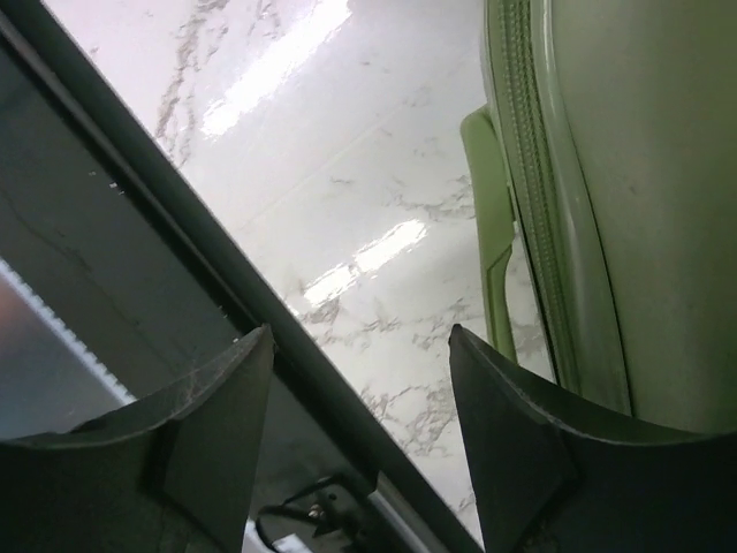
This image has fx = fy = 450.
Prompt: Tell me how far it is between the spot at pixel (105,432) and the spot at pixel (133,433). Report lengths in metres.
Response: 0.006 m.

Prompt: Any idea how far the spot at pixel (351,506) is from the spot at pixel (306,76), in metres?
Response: 0.291 m.

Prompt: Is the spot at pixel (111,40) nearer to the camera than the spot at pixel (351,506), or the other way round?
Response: The spot at pixel (111,40).

